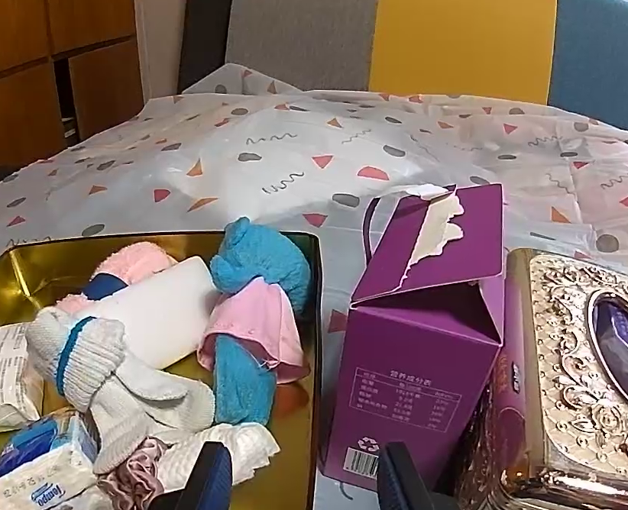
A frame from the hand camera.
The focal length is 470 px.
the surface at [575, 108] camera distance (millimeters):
830
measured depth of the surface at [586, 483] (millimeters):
127
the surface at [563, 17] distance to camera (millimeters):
795
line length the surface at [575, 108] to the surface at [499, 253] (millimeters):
872
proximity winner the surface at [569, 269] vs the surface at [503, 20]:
surface at [569, 269]
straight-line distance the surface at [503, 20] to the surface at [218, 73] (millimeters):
678
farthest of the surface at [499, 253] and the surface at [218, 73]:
surface at [218, 73]
